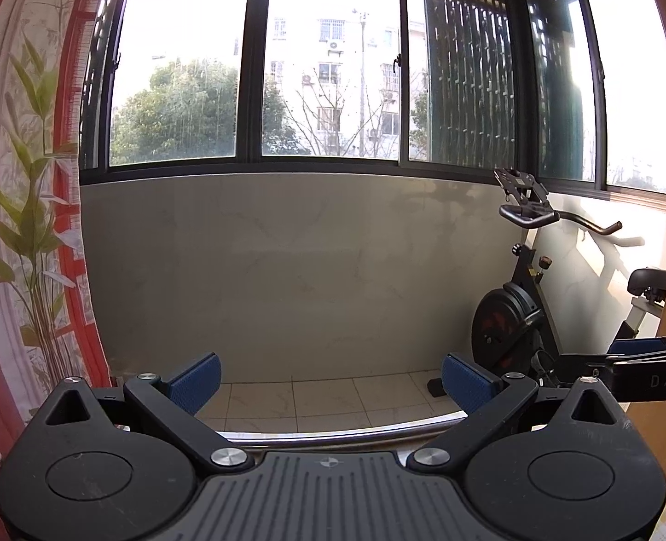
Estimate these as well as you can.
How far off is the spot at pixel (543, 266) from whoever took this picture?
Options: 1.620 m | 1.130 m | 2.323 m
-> 1.130 m
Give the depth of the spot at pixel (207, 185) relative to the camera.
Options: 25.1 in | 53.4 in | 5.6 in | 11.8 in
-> 53.4 in
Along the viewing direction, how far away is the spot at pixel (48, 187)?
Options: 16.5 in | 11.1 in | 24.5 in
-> 24.5 in
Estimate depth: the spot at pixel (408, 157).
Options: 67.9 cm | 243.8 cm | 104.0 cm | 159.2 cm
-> 159.2 cm
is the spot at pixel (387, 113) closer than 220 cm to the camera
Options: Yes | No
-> Yes
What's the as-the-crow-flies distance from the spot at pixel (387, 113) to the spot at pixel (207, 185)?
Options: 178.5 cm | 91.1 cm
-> 91.1 cm
